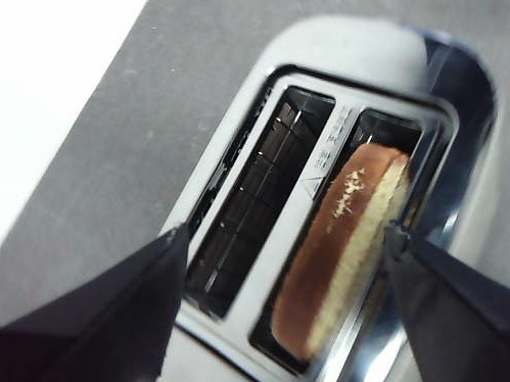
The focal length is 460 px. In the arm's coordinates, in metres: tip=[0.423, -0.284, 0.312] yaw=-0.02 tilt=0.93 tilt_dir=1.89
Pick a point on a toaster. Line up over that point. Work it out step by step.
Toaster: pixel (339, 82)
Where the gripper would land: (383, 300)
Gap right in the image ≈ -0.010 m
Gap up in the image ≈ 0.125 m
Image right, in the arm's axes = (cos(yaw), sin(yaw)) = (cos(-0.02), sin(-0.02)) = (1.000, -0.020)
Image up, in the arm's axes = (-sin(yaw), cos(yaw)) = (0.020, 1.000)
Move = gap right · image right + gap up · image up = -0.010 · (1.000, -0.020) + 0.125 · (0.020, 1.000) = (-0.007, 0.125) m
Target = tip + move = (0.423, -0.284) + (-0.007, 0.125) = (0.416, -0.159) m
Distance to move = √((-0.007)² + 0.125²) = 0.125 m
Lined up already (within 0.02 m)? 0.125 ≥ 0.02, so no
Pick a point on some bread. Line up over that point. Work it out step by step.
Bread: pixel (339, 249)
Where the gripper would land: (383, 300)
Gap right in the image ≈ -0.007 m
Gap up in the image ≈ 0.015 m
Image right, in the arm's axes = (cos(yaw), sin(yaw)) = (cos(-0.02), sin(-0.02)) = (1.000, -0.020)
Image up, in the arm's axes = (-sin(yaw), cos(yaw)) = (0.020, 1.000)
Move = gap right · image right + gap up · image up = -0.007 · (1.000, -0.020) + 0.015 · (0.020, 1.000) = (-0.007, 0.015) m
Target = tip + move = (0.423, -0.284) + (-0.007, 0.015) = (0.416, -0.269) m
Distance to move = √((-0.007)² + 0.015²) = 0.017 m
Lined up already (within 0.02 m)? 0.017 < 0.02, so yes
